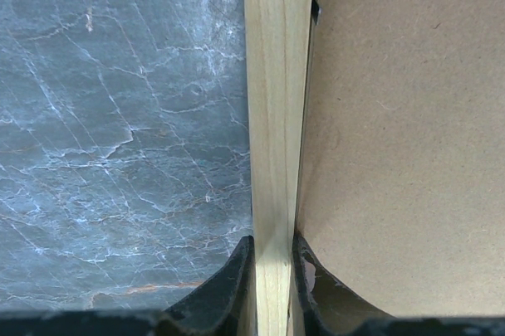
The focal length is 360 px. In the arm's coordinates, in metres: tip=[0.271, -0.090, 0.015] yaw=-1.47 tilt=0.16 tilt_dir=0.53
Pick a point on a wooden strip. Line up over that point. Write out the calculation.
Wooden strip: pixel (284, 39)
Where the gripper would land: (274, 244)
Gap right in the image ≈ 0.003 m
Gap up in the image ≈ 0.084 m
Image right, in the arm's axes = (cos(yaw), sin(yaw)) = (cos(-1.47), sin(-1.47)) = (0.101, -0.995)
Image up, in the arm's axes = (-sin(yaw), cos(yaw)) = (0.995, 0.101)
Move = gap right × image right + gap up × image up = 0.003 × (0.101, -0.995) + 0.084 × (0.995, 0.101) = (0.084, 0.005) m
New position = tip + move = (0.271, -0.090) + (0.084, 0.005) = (0.355, -0.085) m
Distance to move = √(0.084² + 0.005²) = 0.084 m
Already lined up (within 0.02 m)? 0.084 ≥ 0.02, so no
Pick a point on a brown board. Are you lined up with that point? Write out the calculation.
Brown board: pixel (463, 209)
Where the gripper would land: (274, 244)
Gap right in the image ≈ 0.069 m
Gap up in the image ≈ 0.023 m
Image right, in the arm's axes = (cos(yaw), sin(yaw)) = (cos(-1.47), sin(-1.47)) = (0.101, -0.995)
Image up, in the arm's axes = (-sin(yaw), cos(yaw)) = (0.995, 0.101)
Move = gap right × image right + gap up × image up = 0.069 × (0.101, -0.995) + 0.023 × (0.995, 0.101) = (0.030, -0.066) m
New position = tip + move = (0.271, -0.090) + (0.030, -0.066) = (0.301, -0.156) m
Distance to move = √(0.030² + (-0.066)²) = 0.072 m
Lined up (within 0.02 m)? 0.072 ≥ 0.02, so no
